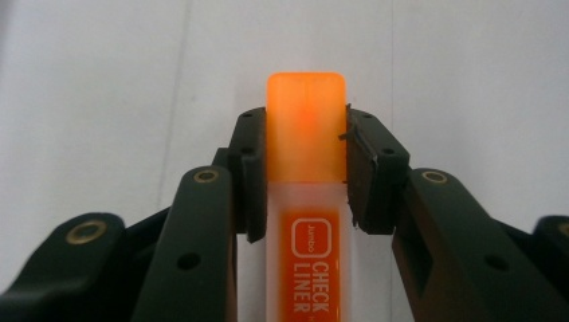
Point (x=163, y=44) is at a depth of 12.9 cm.
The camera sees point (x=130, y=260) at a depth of 6.5 cm.
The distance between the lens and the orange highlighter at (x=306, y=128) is 9.4 cm.
